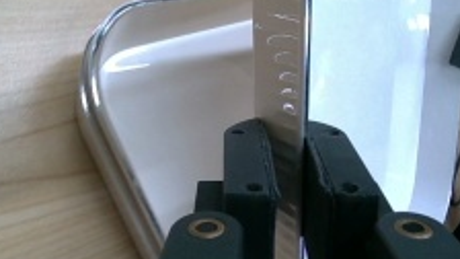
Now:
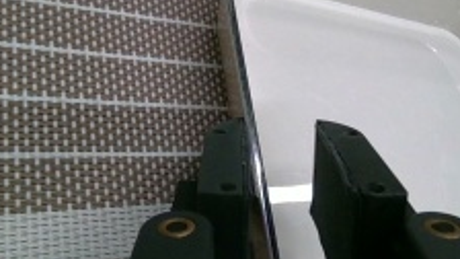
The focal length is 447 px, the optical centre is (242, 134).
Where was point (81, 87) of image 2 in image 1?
out of view
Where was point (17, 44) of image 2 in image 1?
out of view
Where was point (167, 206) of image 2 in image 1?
on the gripper
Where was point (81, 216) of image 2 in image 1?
out of view
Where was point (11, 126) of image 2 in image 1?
out of view
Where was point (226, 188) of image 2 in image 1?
on the gripper
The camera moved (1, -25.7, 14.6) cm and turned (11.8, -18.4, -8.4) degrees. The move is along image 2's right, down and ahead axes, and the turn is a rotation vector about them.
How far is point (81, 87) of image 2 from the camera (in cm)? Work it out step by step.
Match in image 1: out of view, so can't triangulate
Depth ≈ 10.5 cm
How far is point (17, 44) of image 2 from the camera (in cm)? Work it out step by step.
Match in image 1: out of view, so can't triangulate
Depth ≈ 10.0 cm
